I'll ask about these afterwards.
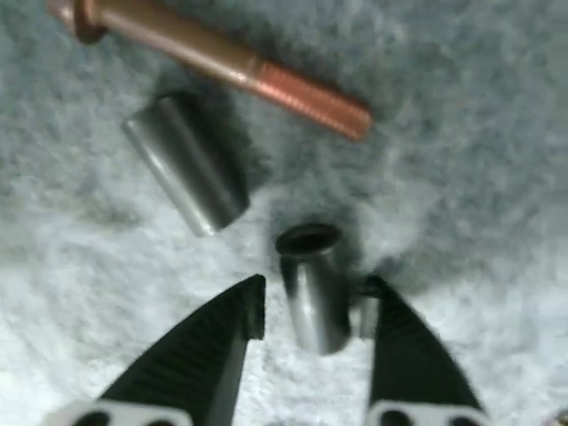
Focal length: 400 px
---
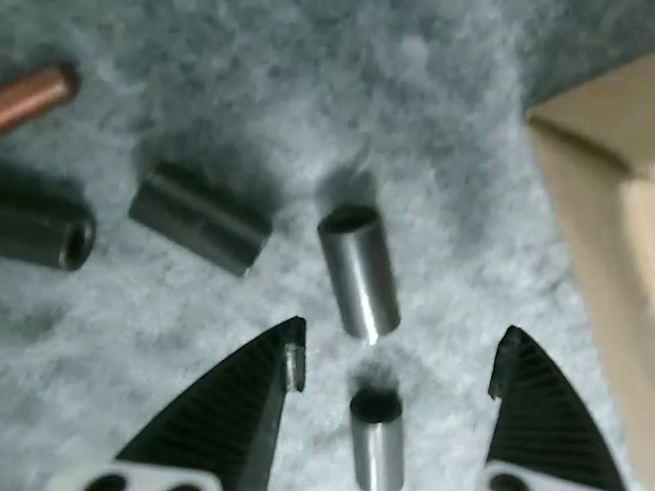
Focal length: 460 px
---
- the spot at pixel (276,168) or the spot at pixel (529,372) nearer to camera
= spot at pixel (529,372)
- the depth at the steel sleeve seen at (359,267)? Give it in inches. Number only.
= 4.8
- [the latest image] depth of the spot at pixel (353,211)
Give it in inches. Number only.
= 5.1
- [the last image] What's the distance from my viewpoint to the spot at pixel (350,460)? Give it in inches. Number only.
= 6.7
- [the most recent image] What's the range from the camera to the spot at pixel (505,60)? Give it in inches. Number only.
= 4.5
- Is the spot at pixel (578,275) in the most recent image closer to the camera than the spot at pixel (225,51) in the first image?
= no
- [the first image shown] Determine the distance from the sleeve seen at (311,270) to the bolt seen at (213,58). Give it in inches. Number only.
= 1.9
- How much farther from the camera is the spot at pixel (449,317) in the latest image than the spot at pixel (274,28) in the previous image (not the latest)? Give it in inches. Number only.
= 2.6
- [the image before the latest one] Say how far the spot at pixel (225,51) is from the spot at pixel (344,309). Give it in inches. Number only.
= 2.5
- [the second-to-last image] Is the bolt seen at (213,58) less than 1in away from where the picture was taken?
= no
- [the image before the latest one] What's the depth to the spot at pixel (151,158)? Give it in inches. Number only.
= 3.3
